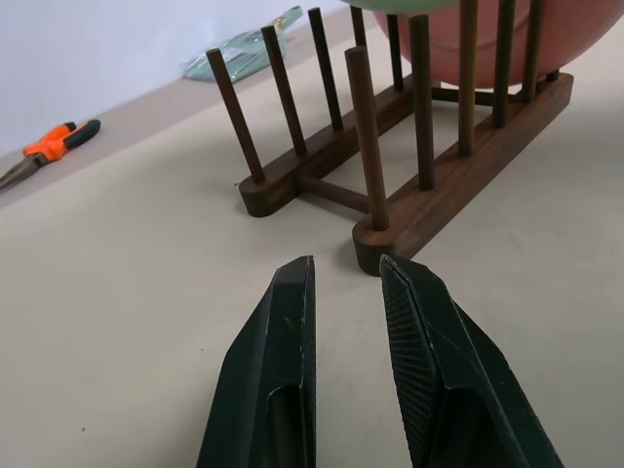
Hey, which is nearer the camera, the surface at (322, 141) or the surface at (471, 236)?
The surface at (471, 236)

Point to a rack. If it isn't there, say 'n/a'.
(457, 186)

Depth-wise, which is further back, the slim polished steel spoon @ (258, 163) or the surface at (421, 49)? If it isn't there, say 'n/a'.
n/a

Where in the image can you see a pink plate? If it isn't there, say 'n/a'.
(579, 21)

